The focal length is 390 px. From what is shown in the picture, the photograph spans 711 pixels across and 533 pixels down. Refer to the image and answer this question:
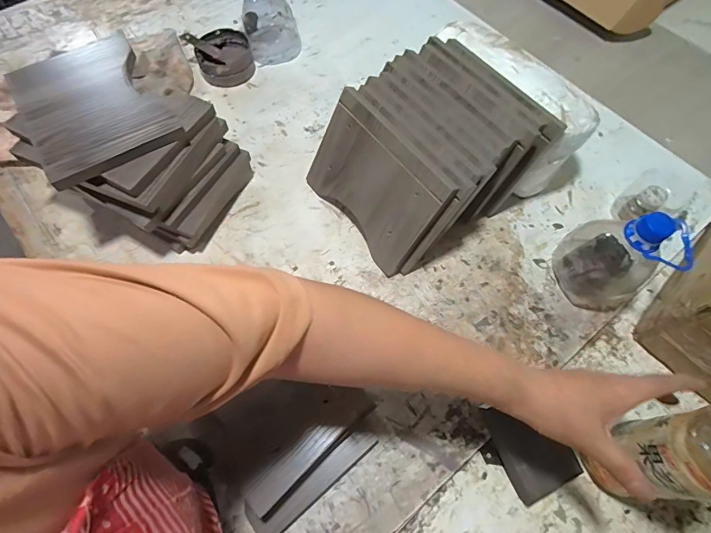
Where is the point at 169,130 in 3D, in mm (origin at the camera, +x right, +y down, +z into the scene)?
(-211, -154, 437)

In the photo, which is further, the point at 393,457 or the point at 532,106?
the point at 532,106

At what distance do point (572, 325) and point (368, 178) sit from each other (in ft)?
1.045

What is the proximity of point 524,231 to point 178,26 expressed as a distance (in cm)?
74.8

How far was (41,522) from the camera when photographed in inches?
5.82

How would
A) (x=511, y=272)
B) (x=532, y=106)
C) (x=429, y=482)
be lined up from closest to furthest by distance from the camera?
(x=429, y=482), (x=532, y=106), (x=511, y=272)

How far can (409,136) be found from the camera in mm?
445

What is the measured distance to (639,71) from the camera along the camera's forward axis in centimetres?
69.5

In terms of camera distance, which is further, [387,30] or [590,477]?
[387,30]

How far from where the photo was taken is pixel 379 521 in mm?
390

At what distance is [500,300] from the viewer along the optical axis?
0.503 meters

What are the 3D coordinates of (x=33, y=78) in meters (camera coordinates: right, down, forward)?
(-0.398, -0.232, 0.476)

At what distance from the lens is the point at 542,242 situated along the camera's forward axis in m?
0.541

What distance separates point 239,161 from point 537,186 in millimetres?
427

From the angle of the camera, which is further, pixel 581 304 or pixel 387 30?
pixel 387 30

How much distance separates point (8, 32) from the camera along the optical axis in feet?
2.420

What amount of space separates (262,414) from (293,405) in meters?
0.031

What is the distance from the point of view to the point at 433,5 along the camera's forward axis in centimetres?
76.1

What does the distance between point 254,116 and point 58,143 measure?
287mm

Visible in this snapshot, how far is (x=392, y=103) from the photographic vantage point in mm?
470

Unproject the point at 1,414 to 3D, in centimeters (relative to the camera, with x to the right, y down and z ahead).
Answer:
(-11.9, 5.0, 13.0)

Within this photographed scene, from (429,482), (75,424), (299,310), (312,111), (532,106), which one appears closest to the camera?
(75,424)

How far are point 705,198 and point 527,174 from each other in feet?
0.986
